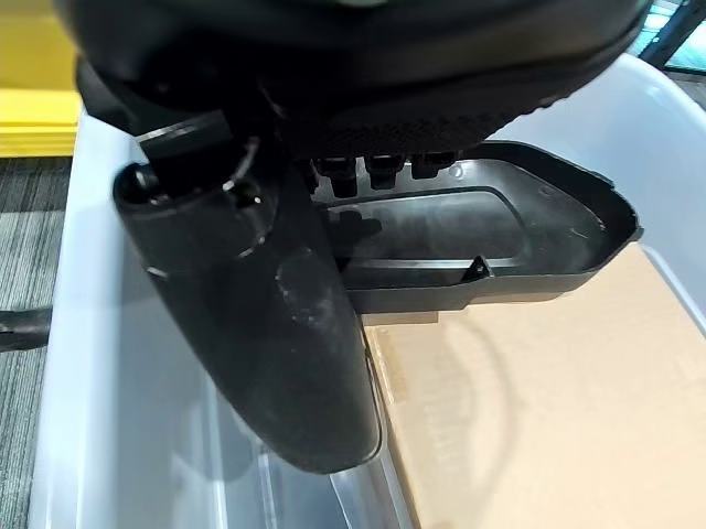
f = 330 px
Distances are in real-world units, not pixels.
- What's the spatial distance between the spot at pixel column 501, row 213 and the spot at pixel column 445, row 312?
- 70 mm.
- Compare the depth of the spot at pixel column 501, row 213 and the spot at pixel column 59, row 365; which is closer to the camera?
- The spot at pixel column 59, row 365.
- Give me the depth of the spot at pixel column 445, row 312.
- 204 mm.
- From this vantage point, how far off is the spot at pixel column 314, row 403?
- 81 mm.
- Checking: how far is the spot at pixel column 265, row 265 from my camera right now?
- 63 mm.
- the depth at the spot at pixel column 333, row 309?
- 72 mm.
- In the actual world, the spot at pixel column 333, row 309 is how far from the spot at pixel column 577, row 252?
- 189 mm.
